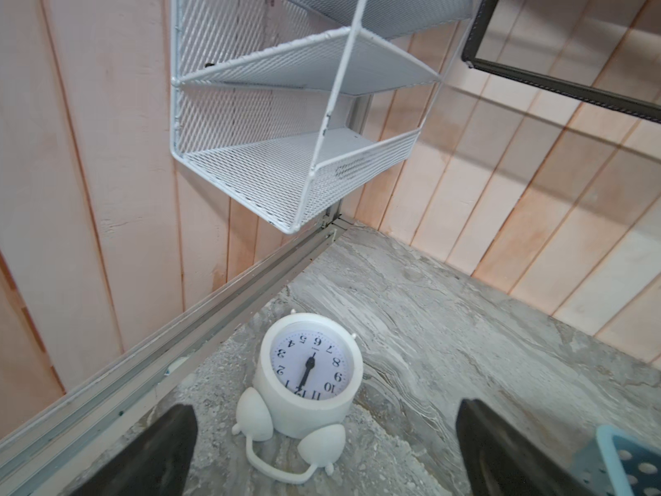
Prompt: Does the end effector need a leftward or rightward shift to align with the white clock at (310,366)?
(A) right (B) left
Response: B

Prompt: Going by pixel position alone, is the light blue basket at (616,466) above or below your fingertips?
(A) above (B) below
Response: B

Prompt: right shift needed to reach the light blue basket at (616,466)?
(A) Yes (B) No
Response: A

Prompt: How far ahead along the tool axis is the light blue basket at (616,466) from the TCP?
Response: 3.4 centimetres

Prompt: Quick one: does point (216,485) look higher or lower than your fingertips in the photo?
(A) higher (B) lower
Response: B

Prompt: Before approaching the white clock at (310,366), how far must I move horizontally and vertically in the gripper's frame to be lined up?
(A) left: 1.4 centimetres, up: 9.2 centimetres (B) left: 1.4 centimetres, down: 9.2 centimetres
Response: B

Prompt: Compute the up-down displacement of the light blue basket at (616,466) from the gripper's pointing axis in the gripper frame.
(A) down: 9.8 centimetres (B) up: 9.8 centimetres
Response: A

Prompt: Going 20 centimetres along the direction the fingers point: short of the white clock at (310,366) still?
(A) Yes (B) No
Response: B

